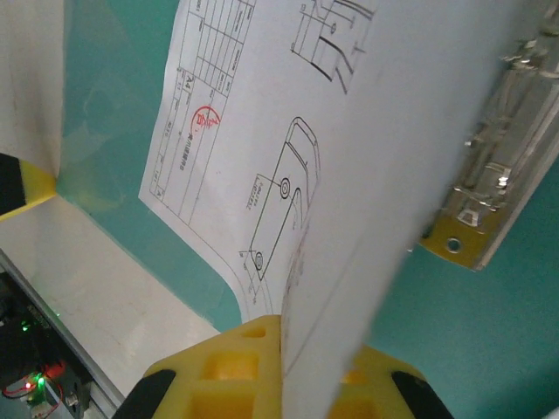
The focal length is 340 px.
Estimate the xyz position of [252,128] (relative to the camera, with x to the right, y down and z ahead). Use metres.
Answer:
(-0.012, -0.038, 0.161)

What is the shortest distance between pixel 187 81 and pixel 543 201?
0.530ft

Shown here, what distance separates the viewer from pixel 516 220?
0.11 m

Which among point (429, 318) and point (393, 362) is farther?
point (429, 318)

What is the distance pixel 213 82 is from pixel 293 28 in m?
0.05

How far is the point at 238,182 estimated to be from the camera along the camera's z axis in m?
0.17

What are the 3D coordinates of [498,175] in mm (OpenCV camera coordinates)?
(70, -11, 108)

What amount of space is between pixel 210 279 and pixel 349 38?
0.14 meters

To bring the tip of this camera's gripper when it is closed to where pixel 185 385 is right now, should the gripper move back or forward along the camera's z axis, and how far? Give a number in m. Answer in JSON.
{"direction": "back", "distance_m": 0.034}

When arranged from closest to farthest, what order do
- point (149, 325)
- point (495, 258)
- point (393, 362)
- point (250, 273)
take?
point (393, 362) < point (495, 258) < point (250, 273) < point (149, 325)

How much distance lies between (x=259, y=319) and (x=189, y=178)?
4.90 inches

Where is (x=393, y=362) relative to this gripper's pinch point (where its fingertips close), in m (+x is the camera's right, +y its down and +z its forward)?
(0.021, -0.004, -0.027)

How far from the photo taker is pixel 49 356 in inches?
14.43

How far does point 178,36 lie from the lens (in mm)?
174

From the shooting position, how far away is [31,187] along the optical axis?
0.857ft

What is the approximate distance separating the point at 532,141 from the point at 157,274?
0.696 feet

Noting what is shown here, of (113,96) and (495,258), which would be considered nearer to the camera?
(495,258)

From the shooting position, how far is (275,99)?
0.495 ft

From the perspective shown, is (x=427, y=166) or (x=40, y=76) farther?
(x=40, y=76)

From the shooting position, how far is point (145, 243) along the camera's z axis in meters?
0.23

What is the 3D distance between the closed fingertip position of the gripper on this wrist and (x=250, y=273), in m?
0.09

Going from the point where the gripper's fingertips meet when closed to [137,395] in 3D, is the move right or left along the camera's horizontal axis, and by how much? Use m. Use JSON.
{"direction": "left", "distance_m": 0.025}

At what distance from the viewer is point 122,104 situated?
214mm

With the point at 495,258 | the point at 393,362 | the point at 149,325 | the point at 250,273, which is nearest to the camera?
the point at 393,362

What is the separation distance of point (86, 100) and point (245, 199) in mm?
151

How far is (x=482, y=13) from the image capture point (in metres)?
0.10

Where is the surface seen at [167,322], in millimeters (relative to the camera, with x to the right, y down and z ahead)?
(-76, 78, 236)
